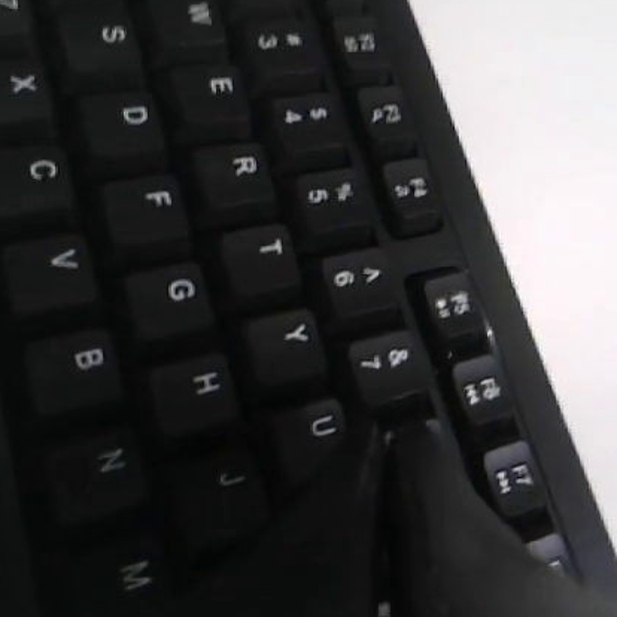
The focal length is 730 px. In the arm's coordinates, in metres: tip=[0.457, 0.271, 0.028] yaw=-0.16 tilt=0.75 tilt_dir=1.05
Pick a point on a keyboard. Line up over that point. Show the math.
Keyboard: at (201, 249)
Going straight down, the gripper lands at: (347, 520)
Offset right in the picture ~ -0.032 m
Offset up in the picture ~ 0.052 m
Picture right, in the arm's axes = (cos(yaw), sin(yaw)) = (cos(-0.16), sin(-0.16)) = (0.987, -0.159)
Picture up, in the arm's axes = (-sin(yaw), cos(yaw)) = (0.159, 0.987)
Move = offset right * picture right + offset up * picture up = -0.032 * (0.987, -0.159) + 0.052 * (0.159, 0.987) = (-0.023, 0.056) m
Goal = tip + move = (0.457, 0.271) + (-0.023, 0.056) = (0.434, 0.327) m
Distance to move = sqrt((-0.023)**2 + 0.056**2) = 0.061 m
Already lined up (within 0.02 m)? 0.061 >= 0.02, so no
